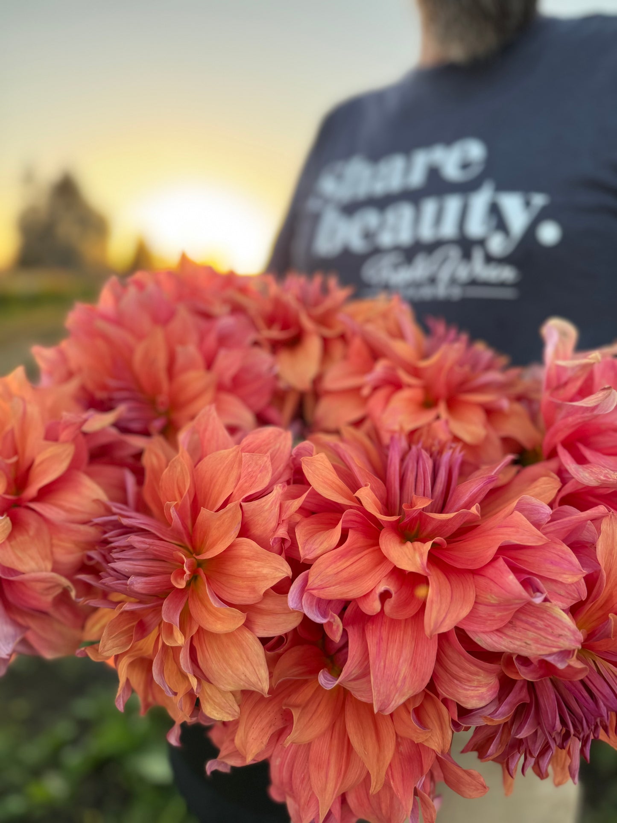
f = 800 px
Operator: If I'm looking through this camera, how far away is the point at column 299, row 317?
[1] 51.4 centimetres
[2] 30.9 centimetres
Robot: 1
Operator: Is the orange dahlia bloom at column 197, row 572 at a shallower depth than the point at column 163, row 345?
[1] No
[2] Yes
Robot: 2
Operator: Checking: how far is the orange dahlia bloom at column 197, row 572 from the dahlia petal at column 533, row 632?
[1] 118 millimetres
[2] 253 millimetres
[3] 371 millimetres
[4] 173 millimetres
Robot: 4
